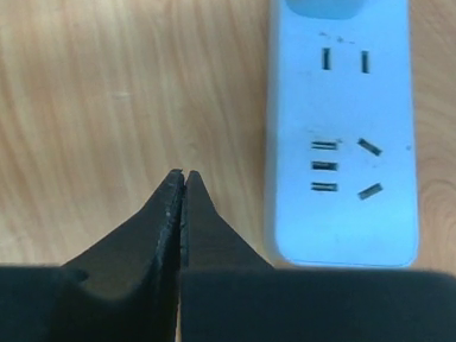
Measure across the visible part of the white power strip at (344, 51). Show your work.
True size ≈ 4.6 cm
Edges: (271, 51), (409, 51)
Apparent size = 409 − 271 = 138 px
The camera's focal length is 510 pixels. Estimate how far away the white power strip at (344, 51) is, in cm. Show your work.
Distance from the camera = focal length × true size / apparent size = 510 × 4.6 / 138 = 17.0 cm
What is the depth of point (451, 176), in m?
0.19
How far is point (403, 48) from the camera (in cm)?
16.7
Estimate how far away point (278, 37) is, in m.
0.17
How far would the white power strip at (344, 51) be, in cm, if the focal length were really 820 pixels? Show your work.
Distance from the camera = focal length × true size / apparent size = 820 × 4.6 / 138 = 27.3 cm
